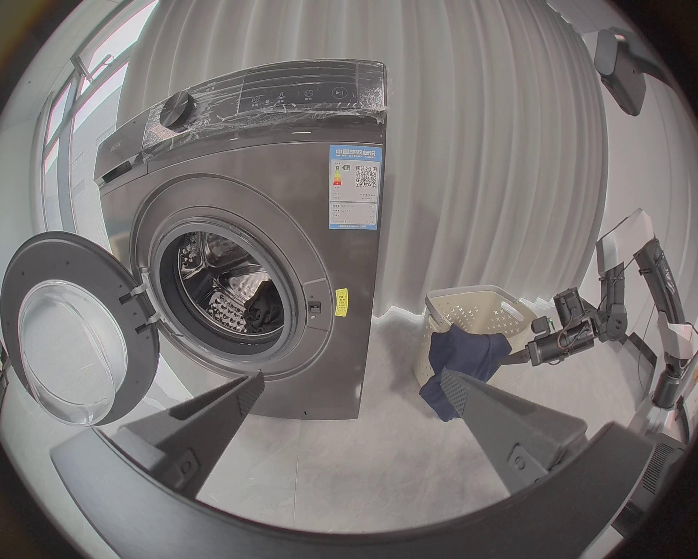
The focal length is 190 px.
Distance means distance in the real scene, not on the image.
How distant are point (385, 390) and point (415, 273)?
587 mm

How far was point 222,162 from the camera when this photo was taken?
0.661 feet

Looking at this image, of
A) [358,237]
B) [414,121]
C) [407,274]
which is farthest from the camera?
[407,274]

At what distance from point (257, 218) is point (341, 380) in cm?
38.0

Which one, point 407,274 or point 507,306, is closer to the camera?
point 507,306

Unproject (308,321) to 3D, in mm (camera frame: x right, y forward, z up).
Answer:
(-74, 335, -78)

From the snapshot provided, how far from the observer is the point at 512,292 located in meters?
1.07

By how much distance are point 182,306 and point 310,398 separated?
0.40m

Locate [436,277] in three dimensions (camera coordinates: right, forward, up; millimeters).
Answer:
(467, 945, 9)

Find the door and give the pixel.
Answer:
(68, 328)

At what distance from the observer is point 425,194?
78.3 centimetres

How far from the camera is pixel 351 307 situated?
12.37 inches

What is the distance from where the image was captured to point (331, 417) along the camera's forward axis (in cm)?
51.0

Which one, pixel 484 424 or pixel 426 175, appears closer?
pixel 484 424

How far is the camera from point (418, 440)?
45.9cm

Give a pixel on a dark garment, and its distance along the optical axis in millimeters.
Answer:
[265, 310], 484 millimeters

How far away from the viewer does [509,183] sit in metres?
0.70

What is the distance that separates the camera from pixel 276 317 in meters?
0.50

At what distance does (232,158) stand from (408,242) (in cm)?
85.8
